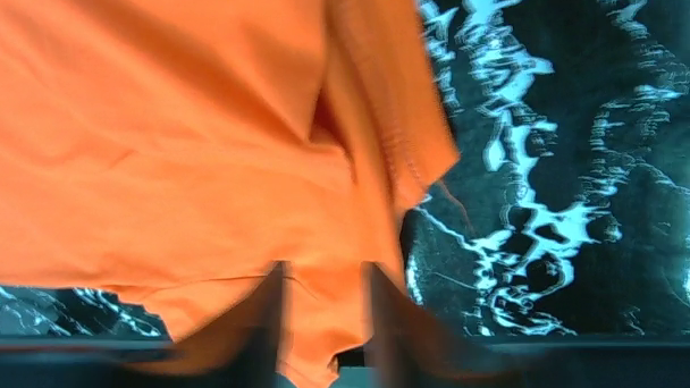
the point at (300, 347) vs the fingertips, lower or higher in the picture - lower
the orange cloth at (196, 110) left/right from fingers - 0.054 m to the left
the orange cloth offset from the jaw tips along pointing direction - 0.071 m
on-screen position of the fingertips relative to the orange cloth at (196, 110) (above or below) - below
